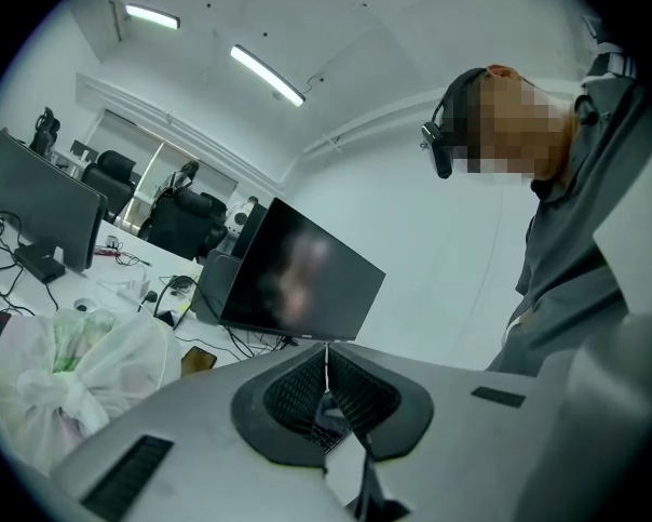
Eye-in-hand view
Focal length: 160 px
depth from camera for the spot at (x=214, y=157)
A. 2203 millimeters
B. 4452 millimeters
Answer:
A
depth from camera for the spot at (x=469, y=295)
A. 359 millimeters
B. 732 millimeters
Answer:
B
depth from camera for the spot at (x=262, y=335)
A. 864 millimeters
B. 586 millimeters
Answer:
B
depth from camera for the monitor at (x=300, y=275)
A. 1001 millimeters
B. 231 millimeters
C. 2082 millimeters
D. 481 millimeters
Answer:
D
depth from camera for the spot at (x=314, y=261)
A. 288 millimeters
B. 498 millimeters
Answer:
B
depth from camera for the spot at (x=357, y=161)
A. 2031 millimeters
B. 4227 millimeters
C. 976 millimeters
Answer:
A
